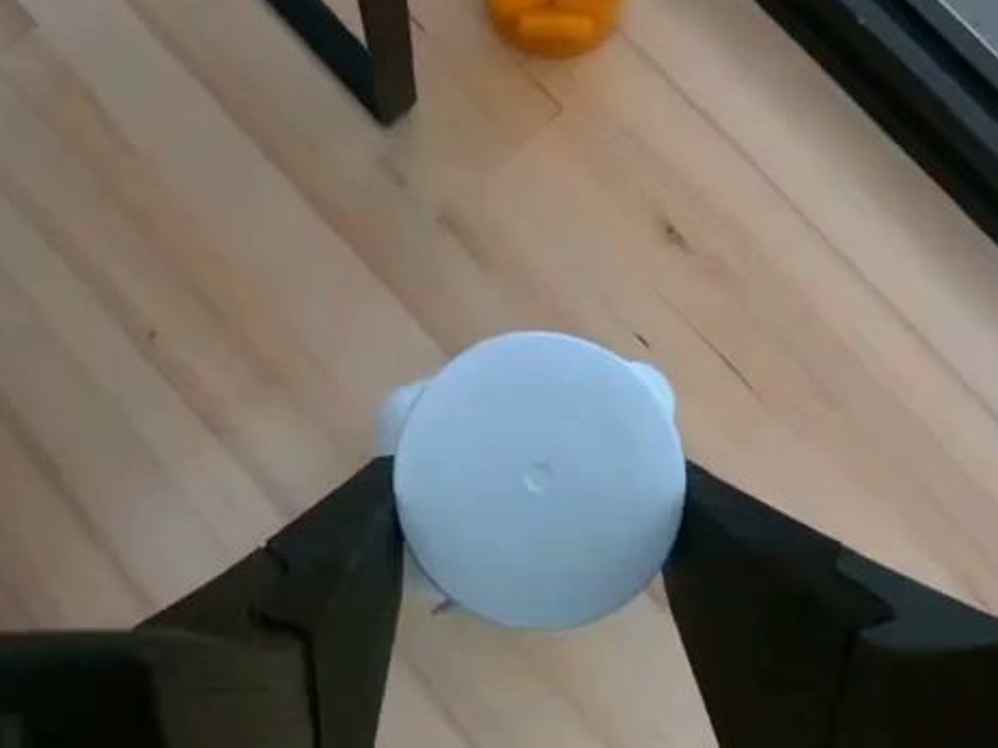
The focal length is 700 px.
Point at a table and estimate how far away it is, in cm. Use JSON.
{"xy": [44, 361], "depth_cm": 17.6}
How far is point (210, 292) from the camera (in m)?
0.180
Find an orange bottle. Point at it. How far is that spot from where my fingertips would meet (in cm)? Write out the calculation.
Where the fingertips would meet: at (535, 482), depth ~ 10.9 cm
Orange bottle: at (557, 5), depth ~ 17.6 cm
Ahead = object depth - fingertip depth = 17.6 - 10.9 = 6.7 cm
Right of the fingertips ~ 1.2 cm
Down from the fingertips ~ -10.9 cm
Straight-line distance = sqrt(ahead**2 + right**2 + down**2) = sqrt(6.7**2 + 1.2**2 + (-10.9)**2) = 12.9 cm
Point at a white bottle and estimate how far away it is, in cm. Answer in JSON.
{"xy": [537, 479], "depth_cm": 9.7}
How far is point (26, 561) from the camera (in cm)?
16.9
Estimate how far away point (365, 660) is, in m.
0.078
